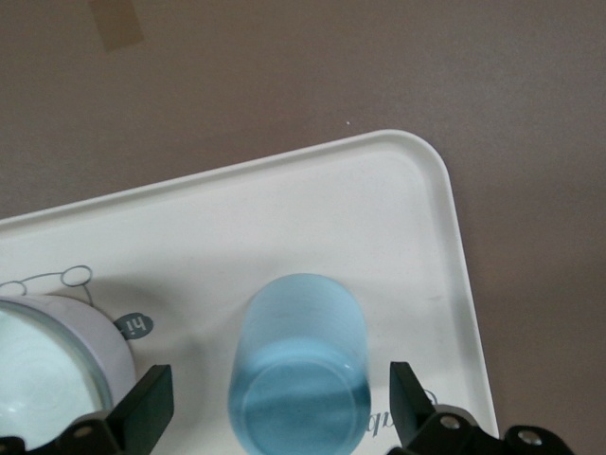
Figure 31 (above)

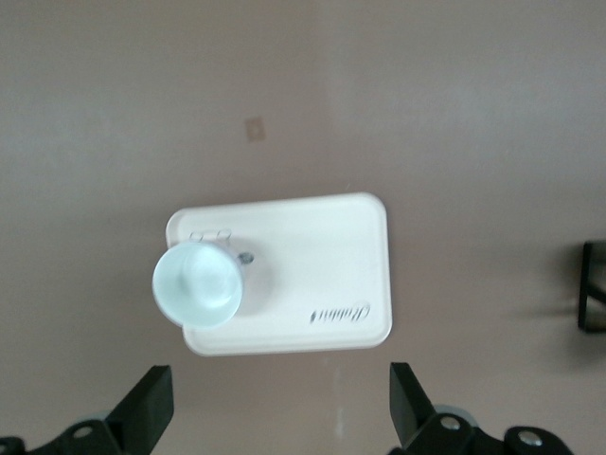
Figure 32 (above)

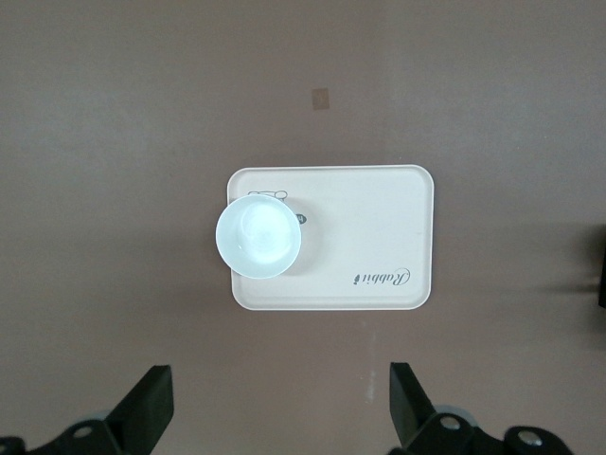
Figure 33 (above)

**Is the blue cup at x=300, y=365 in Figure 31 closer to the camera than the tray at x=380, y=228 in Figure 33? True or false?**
true

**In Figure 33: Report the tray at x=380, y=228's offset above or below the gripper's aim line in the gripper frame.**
up by 3.2 cm

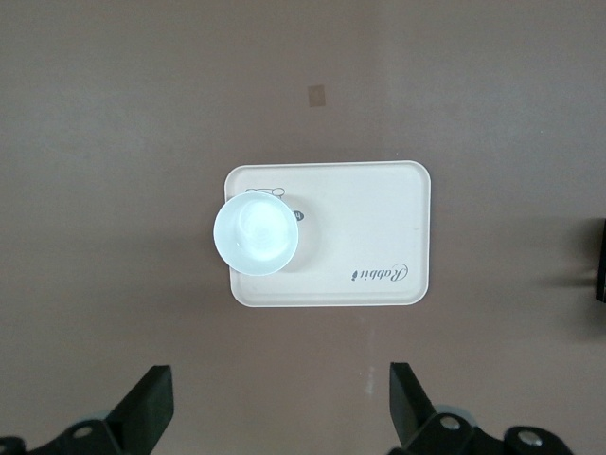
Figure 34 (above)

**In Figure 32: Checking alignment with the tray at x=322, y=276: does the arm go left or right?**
right

